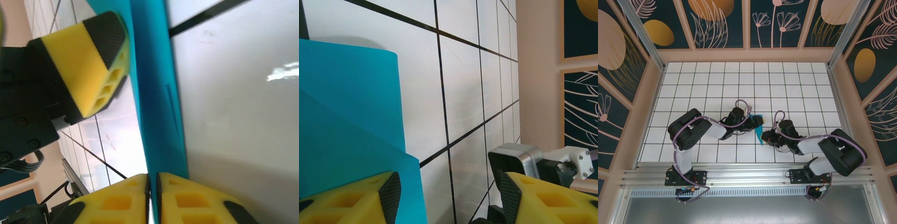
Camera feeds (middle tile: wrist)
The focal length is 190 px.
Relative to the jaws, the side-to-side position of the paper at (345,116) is 4.5 centimeters left.
